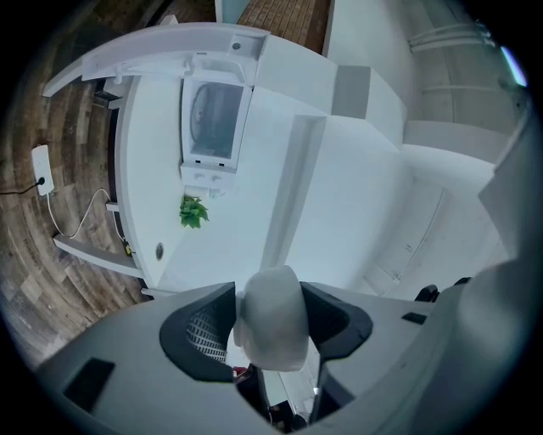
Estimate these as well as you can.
(1) Could you tell me how far apart the surface at (316, 223) and the surface at (228, 135) really are?
Solution: 30.5 inches.
(2) Which has the larger distance to the camera, the surface at (228, 135) or the surface at (183, 269)?
Solution: The surface at (183, 269).
(3) Depth reading at the surface at (316, 223)?
Solution: 35.6 inches.
(4) Are the camera and the surface at (196, 290) less than 1 inch apart? Return a boolean.
Solution: False
(5) What depth would a depth sensor at the camera report for the surface at (290, 249)?
Solution: 37.3 inches.
(6) What depth would a depth sensor at the camera report for the surface at (329, 211)?
Solution: 35.2 inches.
(7) Is the surface at (194, 281) at less than 17 inches from the camera? Return a boolean.
Solution: False
